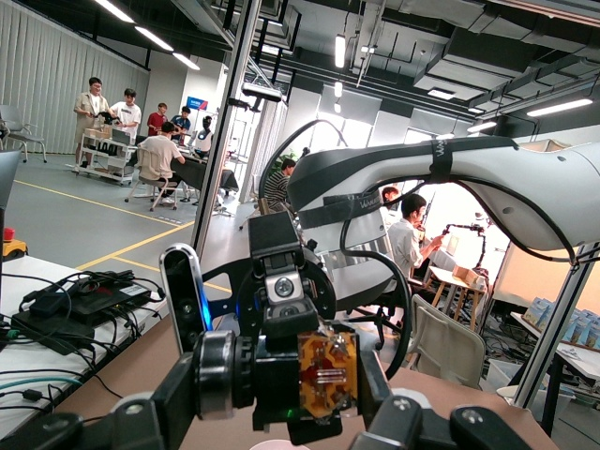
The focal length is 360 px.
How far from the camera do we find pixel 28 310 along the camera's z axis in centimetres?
91.1

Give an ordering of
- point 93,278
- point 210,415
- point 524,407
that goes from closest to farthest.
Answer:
1. point 210,415
2. point 93,278
3. point 524,407

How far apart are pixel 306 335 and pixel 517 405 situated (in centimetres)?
138.3

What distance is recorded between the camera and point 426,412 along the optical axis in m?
0.113

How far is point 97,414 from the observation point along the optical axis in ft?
2.277

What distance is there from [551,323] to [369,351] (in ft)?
4.326

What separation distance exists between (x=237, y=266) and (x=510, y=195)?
0.308 m

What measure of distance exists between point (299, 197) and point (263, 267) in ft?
0.785

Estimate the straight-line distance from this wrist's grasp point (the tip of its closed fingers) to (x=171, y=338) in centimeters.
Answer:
94.6

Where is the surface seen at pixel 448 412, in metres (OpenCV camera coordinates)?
(0.423, 0.534, 1.047)

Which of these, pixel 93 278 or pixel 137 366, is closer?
pixel 137 366

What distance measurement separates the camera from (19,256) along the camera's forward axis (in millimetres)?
1203

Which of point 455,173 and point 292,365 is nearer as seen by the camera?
point 292,365

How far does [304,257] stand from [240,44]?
102.3cm

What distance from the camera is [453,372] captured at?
1578 mm

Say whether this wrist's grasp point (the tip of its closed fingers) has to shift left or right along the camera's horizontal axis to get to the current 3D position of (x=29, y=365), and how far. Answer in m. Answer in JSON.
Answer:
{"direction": "left", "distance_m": 0.577}

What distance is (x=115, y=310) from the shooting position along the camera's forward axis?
3.348 feet

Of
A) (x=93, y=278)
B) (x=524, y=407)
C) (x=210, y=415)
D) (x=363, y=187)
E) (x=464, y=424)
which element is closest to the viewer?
(x=464, y=424)

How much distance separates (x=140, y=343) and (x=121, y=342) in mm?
45

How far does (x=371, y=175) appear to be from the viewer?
0.399 metres

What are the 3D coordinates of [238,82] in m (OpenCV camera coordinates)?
(-0.191, -0.436, 1.073)

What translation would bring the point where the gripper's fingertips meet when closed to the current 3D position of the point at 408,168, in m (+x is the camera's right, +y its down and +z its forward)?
(0.126, -0.129, 0.235)

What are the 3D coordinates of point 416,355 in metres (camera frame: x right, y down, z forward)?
(0.555, 0.619, 1.766)

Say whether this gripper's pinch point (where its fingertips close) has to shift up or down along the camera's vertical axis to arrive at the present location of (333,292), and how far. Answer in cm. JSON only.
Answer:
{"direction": "up", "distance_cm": 2.6}

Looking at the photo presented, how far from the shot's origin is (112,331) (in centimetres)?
95.2

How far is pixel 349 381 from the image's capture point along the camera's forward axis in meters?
0.134

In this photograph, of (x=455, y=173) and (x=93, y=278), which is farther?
(x=93, y=278)
